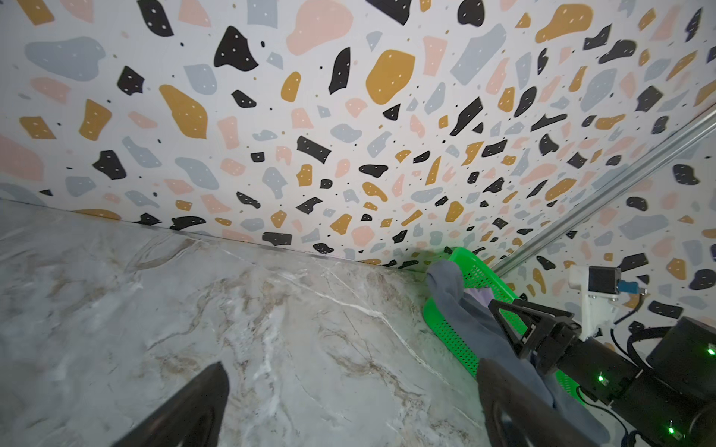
**Question:** The cloth seen at (468, 315), left of the hand or right of it?
**Answer:** Right.

**Question:** How far forward, along the gripper's axis, is the cloth seen at (468, 315) from the tips of the jaws? In cm, please. Round it. Write numbers in words.
**Answer:** Twenty-nine centimetres.

